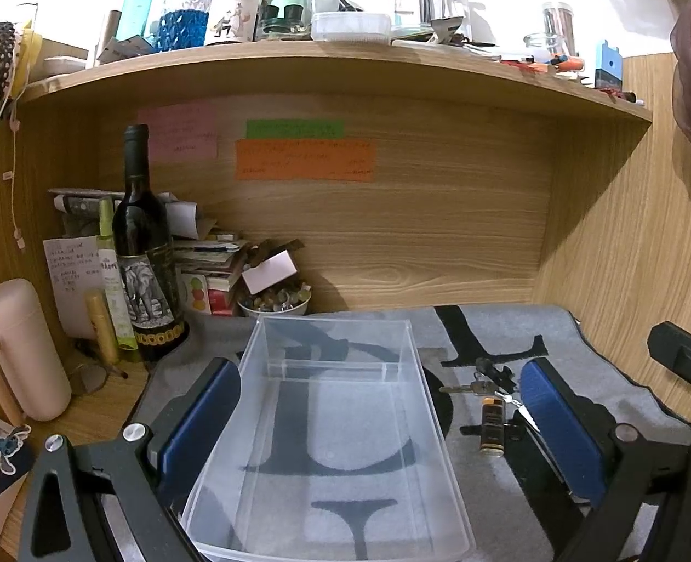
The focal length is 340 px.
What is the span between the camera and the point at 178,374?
353 millimetres

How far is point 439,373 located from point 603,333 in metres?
0.258

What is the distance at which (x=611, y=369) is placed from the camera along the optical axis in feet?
1.133

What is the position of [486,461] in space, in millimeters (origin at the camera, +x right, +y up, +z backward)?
(126, -171, -261)

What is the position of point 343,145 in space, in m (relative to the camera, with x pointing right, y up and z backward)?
(-0.005, 0.197, -0.466)

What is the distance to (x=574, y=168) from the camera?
43.0 cm

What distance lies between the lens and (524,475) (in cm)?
23.8

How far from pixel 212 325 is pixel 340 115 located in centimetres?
34.2

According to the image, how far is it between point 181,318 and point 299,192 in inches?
9.83

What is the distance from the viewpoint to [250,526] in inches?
7.95

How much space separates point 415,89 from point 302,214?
246 mm

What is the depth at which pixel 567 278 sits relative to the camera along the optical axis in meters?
0.468

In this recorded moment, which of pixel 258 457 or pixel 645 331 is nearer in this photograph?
pixel 258 457

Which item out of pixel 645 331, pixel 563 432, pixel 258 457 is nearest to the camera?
pixel 563 432

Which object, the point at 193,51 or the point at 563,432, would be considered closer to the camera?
the point at 563,432

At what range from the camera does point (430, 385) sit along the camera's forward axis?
370 mm

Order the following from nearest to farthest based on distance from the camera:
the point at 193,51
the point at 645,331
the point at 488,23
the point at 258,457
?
1. the point at 193,51
2. the point at 258,457
3. the point at 645,331
4. the point at 488,23

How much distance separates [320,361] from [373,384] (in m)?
0.066

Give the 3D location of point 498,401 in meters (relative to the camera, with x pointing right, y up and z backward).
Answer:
(0.163, -0.134, -0.323)

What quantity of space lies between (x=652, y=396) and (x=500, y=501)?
0.848ft

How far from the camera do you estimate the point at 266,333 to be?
0.359 m

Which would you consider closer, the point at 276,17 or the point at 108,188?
the point at 276,17

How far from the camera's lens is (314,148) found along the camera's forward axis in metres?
0.465
